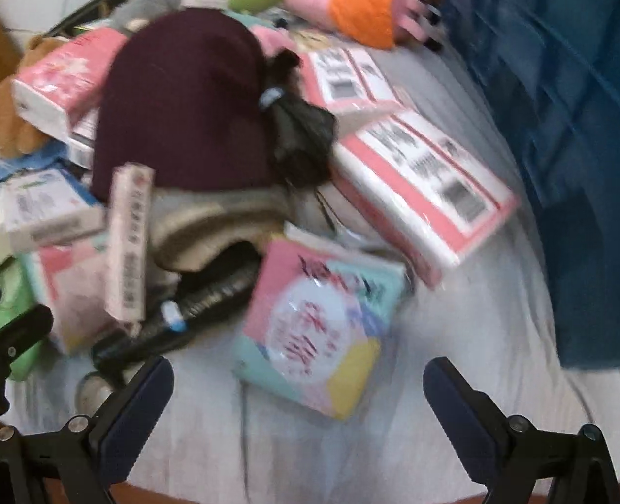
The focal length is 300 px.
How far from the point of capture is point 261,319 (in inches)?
5.87

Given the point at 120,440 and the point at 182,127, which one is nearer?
the point at 120,440

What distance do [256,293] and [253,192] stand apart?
6.5cm

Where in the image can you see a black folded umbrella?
[202,308]

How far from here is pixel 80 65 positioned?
165mm

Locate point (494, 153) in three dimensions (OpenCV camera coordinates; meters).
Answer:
(0.175, -0.095, 0.241)

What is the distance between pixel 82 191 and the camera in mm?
172

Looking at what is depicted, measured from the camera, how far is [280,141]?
0.180 meters

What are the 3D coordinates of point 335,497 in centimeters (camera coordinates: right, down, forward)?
(1.8, 15.4, 14.5)

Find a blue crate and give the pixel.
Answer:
(601,131)

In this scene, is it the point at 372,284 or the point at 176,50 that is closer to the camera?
the point at 372,284

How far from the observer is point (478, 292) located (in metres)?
0.193

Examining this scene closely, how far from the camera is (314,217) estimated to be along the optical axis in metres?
0.219

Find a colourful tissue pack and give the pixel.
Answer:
(320,323)

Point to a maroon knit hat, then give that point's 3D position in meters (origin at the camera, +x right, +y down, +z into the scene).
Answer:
[187,111], at (-0.077, -0.090, 0.168)

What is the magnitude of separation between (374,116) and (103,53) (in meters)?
0.245

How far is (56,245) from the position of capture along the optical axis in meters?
0.143

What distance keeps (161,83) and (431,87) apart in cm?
27.9

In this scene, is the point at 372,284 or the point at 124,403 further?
the point at 372,284

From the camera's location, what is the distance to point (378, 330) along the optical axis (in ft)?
0.443

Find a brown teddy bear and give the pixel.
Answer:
(5, 126)

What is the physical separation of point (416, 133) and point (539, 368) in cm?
19.4
